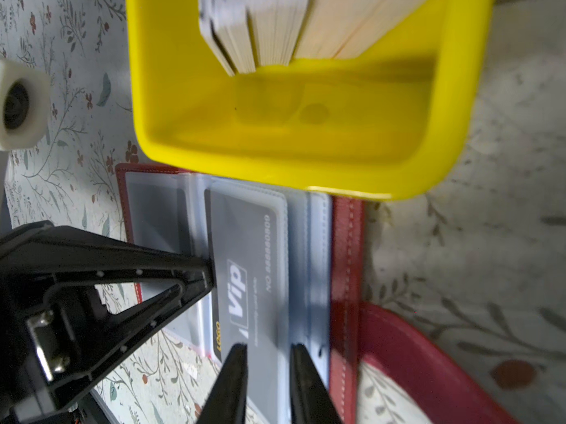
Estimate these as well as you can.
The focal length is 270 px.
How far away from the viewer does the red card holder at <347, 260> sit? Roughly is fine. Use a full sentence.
From the viewpoint of this photo, the red card holder at <347, 260> is 9cm away.
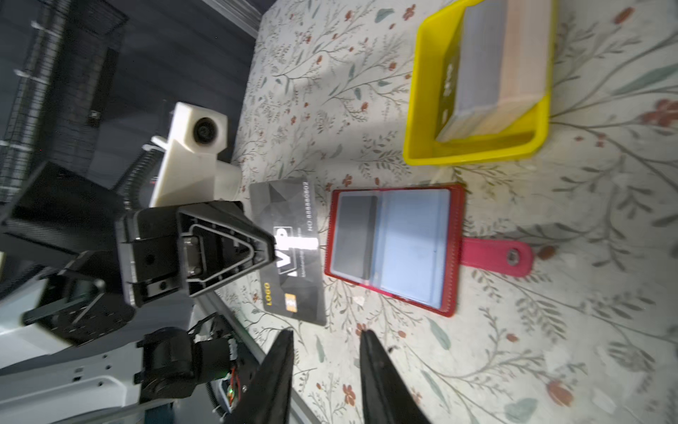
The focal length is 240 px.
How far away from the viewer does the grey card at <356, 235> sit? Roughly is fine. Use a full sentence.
From the viewpoint of this photo, the grey card at <356, 235> is 27cm away.
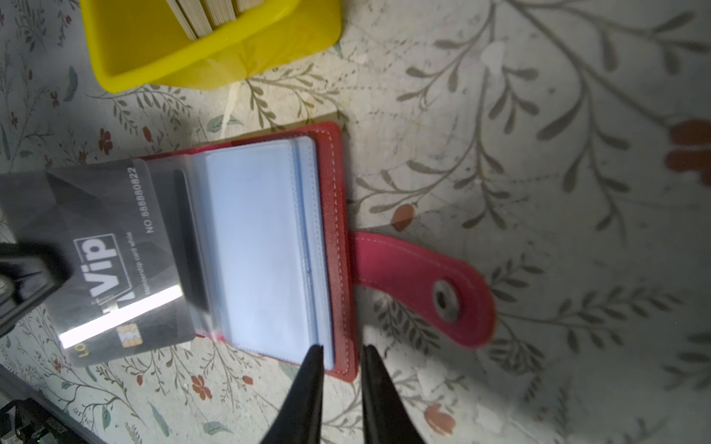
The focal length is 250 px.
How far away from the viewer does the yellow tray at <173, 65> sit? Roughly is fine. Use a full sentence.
From the viewpoint of this photo, the yellow tray at <173, 65> is 8cm away.
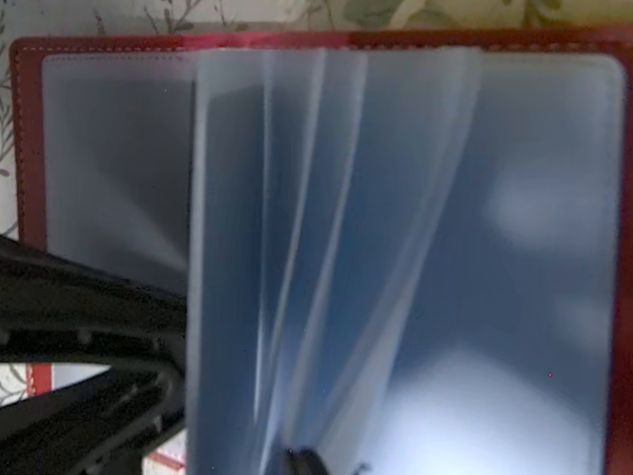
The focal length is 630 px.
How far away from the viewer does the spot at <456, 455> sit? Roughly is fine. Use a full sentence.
From the viewpoint of this photo, the spot at <456, 455> is 14cm away.
